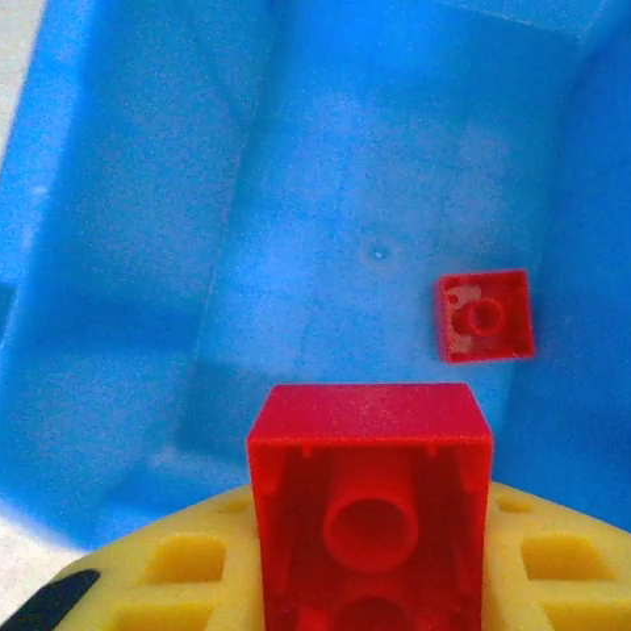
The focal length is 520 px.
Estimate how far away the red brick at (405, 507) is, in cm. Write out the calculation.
Actual span ≈ 3.0 cm
Endpoints: (255, 507), (487, 507)
Span in the image = 487 - 255 = 232 px
Distance = focal length × actual span / span in the image = 520 × 3.0 / 232 = 6.7 cm
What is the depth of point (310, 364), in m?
0.20
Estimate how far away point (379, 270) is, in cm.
20.8
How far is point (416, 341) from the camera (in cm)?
20.6
